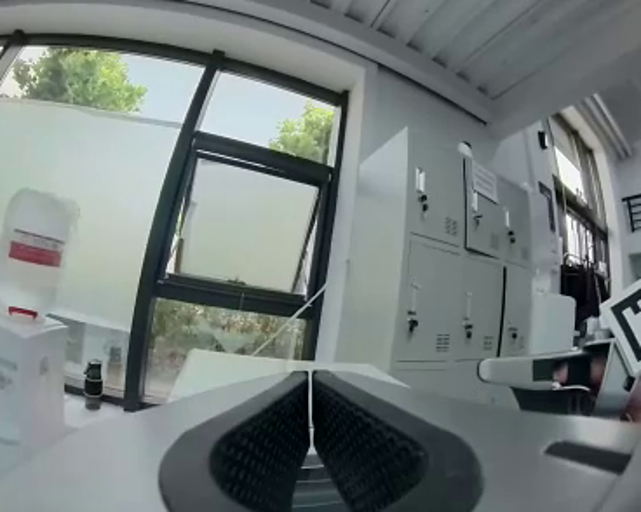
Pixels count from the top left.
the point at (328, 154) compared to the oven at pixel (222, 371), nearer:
the oven at pixel (222, 371)
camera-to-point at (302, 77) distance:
1.68 meters
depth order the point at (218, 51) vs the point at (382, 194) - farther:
the point at (218, 51)
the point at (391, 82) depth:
1.62 meters
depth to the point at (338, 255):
1.43 meters
